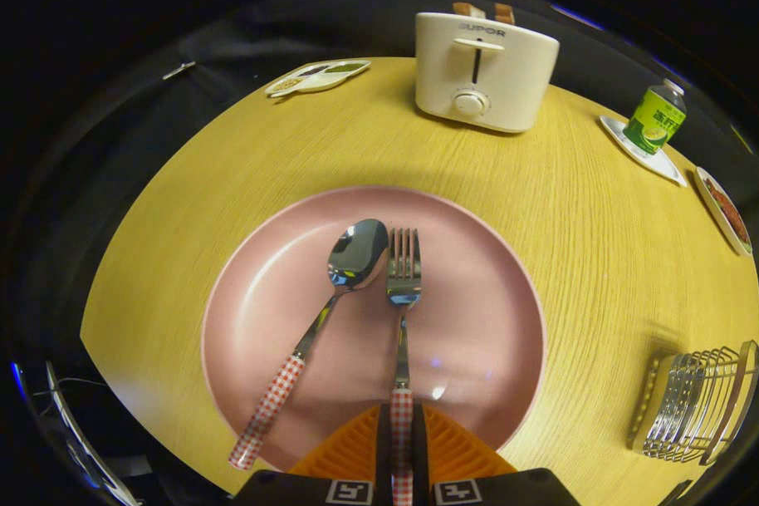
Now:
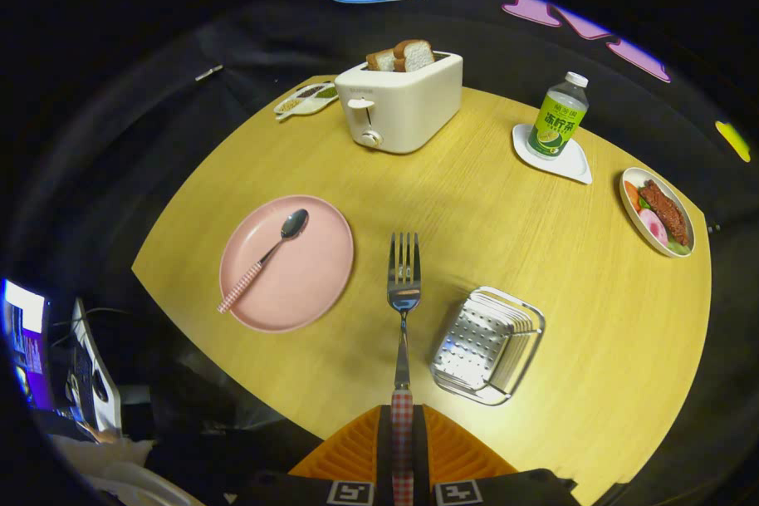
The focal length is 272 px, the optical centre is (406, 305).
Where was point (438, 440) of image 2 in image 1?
on the gripper
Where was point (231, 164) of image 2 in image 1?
[206, 162]
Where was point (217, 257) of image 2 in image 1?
[198, 325]
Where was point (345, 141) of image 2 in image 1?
[404, 114]
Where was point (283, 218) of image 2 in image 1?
[334, 235]
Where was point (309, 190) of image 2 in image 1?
[369, 182]
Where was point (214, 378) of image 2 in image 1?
hidden
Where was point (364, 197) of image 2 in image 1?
[487, 193]
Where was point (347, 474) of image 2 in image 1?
on the gripper
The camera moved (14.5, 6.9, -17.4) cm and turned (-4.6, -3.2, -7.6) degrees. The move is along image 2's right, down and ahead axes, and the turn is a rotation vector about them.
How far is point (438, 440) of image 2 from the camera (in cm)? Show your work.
In image 1: it moves with the camera, so can't triangulate
Depth by eye ≈ 10.4 cm
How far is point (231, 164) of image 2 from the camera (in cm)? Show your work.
In image 1: (206, 162)
Lens distortion: too large to triangulate
Depth by eye ≈ 39.8 cm
